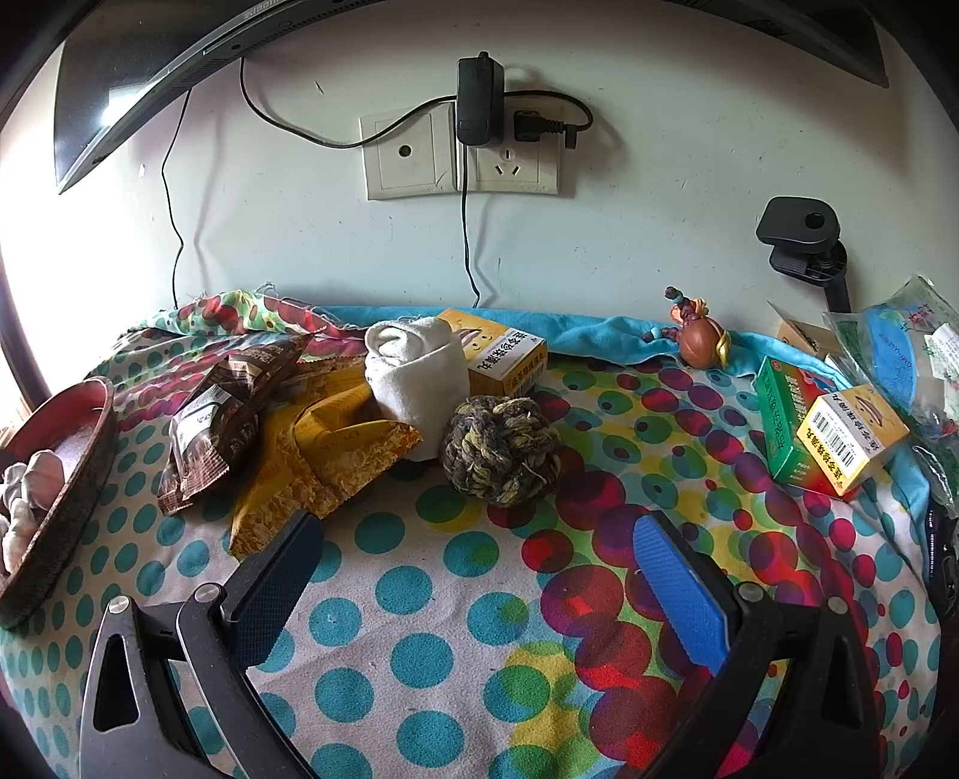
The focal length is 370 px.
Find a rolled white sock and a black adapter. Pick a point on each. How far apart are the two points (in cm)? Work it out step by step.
Rolled white sock: pixel (416, 374), depth ~ 17.4 cm
Black adapter: pixel (476, 101), depth ~ 19.0 cm
Gap in the image plane ~ 19.8 cm
Depth gap = 19.0 - 17.4 = 1.6 cm
Straight-line distance = sqrt(gap in the image plane**2 + depth gap**2) = sqrt(19.8**2 + 1.6**2) = 19.9 cm
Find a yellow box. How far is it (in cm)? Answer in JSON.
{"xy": [503, 359], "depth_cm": 22.9}
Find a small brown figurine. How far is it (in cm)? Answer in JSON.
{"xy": [698, 338], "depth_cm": 24.9}
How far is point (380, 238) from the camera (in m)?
0.321
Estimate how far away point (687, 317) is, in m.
0.258
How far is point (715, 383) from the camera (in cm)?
25.2
